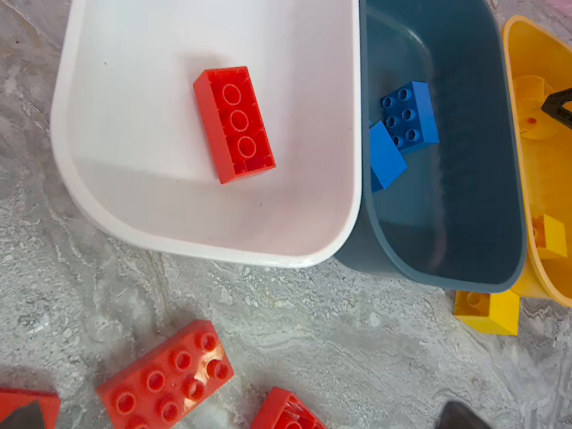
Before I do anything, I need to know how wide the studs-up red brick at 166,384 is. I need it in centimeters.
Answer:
3.5
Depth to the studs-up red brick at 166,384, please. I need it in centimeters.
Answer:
20.6
